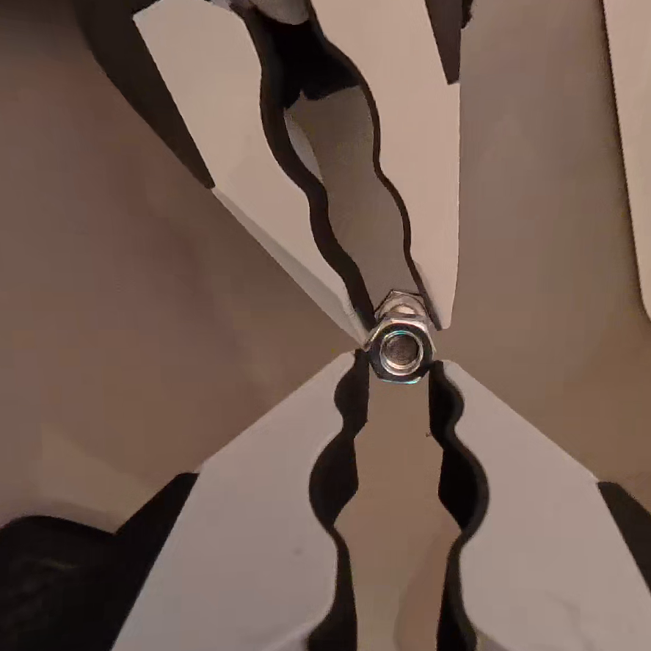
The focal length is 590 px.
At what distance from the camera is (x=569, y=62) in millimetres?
278

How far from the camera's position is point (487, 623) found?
65 millimetres

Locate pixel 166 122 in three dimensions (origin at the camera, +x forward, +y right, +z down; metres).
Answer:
(0.166, -0.038, -0.048)

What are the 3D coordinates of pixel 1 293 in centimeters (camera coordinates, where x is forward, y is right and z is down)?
(35.1, -17.0, -1.1)

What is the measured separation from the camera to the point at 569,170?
28.4 centimetres

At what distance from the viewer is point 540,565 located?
0.236 ft

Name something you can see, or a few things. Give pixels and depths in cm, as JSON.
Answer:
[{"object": "nut", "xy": [400, 348], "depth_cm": 14.7}]

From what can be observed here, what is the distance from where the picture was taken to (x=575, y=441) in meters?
0.301

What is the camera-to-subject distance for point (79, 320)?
1.134 ft

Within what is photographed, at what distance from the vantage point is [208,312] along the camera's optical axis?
0.331 meters

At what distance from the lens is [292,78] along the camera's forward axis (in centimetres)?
21.6
